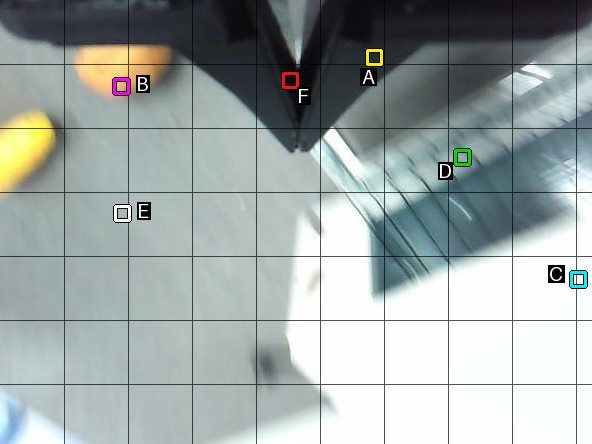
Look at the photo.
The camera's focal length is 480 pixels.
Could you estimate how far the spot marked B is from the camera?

~0.440 metres

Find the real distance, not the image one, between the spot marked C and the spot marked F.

~0.319 metres

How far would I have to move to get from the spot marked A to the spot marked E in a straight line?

~0.561 metres

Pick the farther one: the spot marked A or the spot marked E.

The spot marked E

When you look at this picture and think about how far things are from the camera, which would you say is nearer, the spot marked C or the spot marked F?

The spot marked F

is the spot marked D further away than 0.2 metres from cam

Yes

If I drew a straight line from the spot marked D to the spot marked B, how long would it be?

~0.328 metres

